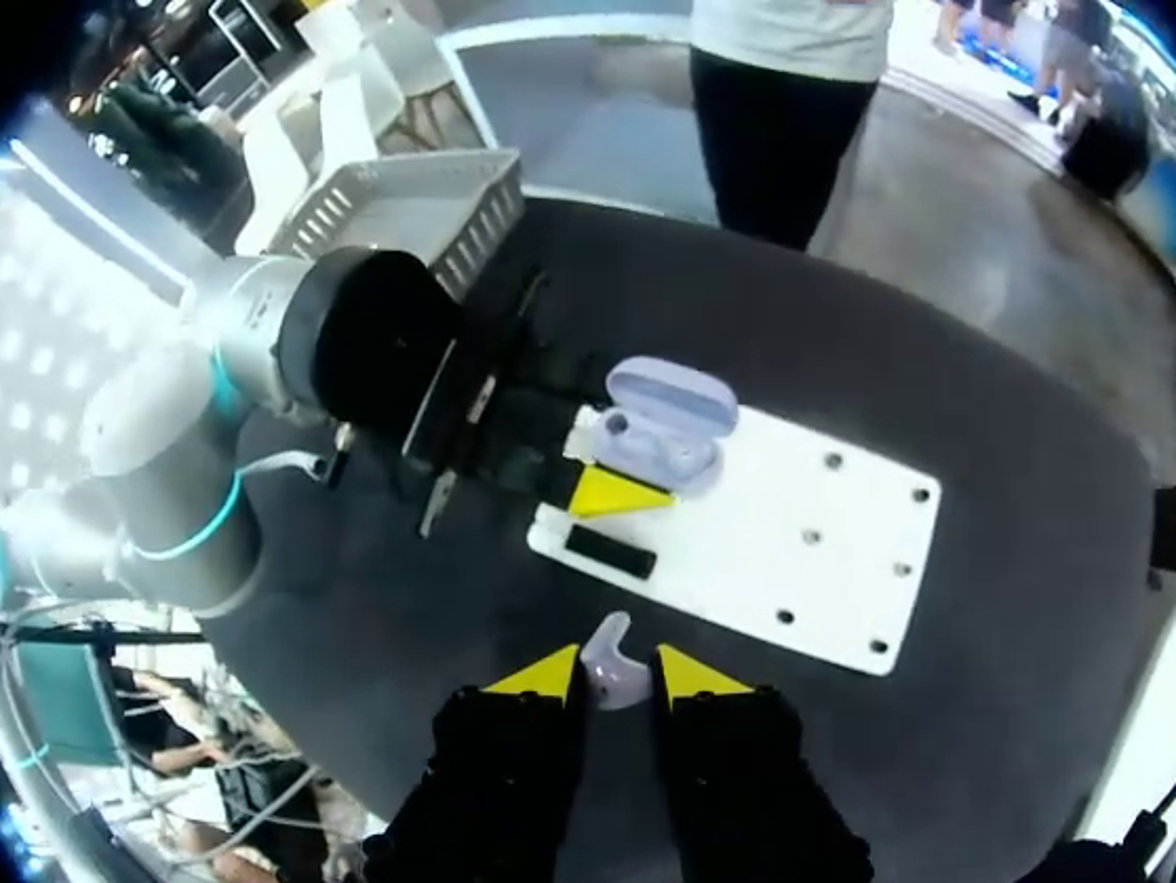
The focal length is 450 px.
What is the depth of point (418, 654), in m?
0.33
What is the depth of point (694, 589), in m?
0.31
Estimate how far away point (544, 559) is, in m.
0.33
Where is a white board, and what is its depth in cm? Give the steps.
Position in the image: (801, 553)
Edges: (705, 618), (777, 419)
Span in pixels = √((777 − 705)² + (618 − 419)²) = 212 px
Physical span ≈ 15.5 cm
Distance = focal length × physical span / span in pixels = 450 × 15.5 / 212 = 32.9 cm
